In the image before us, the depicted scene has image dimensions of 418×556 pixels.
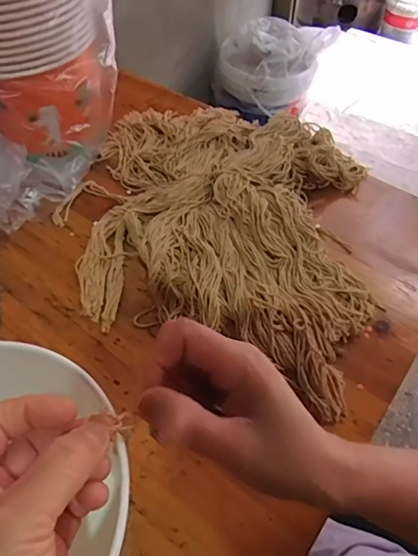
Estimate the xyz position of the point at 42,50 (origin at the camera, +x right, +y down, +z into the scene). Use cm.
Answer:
(-16.7, -22.9, 43.4)

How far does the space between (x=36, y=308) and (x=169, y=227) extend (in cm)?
14.9

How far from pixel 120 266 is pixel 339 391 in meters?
0.23

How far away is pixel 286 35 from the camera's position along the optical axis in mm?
1290

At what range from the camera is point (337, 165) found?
0.51 m

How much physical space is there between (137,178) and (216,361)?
350 millimetres

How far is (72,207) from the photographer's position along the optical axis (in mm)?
514

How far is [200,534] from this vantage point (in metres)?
0.33

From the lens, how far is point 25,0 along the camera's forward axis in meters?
0.40

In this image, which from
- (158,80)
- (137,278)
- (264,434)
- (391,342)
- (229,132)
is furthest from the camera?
(158,80)

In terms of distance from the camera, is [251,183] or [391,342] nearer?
[391,342]

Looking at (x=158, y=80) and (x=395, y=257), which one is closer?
(x=395, y=257)

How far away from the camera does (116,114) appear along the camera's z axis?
24.89 inches

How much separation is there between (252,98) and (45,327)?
1134mm

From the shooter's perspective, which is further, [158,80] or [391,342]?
[158,80]

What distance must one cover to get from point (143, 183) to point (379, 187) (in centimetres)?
28.2

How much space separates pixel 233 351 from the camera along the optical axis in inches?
9.32

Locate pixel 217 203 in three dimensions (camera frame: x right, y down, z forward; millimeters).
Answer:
(9, -77, 455)

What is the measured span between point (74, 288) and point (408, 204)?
0.38 meters

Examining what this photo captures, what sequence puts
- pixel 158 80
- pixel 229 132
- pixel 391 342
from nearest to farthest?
pixel 391 342
pixel 229 132
pixel 158 80

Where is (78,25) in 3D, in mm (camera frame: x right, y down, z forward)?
(-132, -258, 437)

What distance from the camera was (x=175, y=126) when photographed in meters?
0.56

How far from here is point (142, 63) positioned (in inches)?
49.14
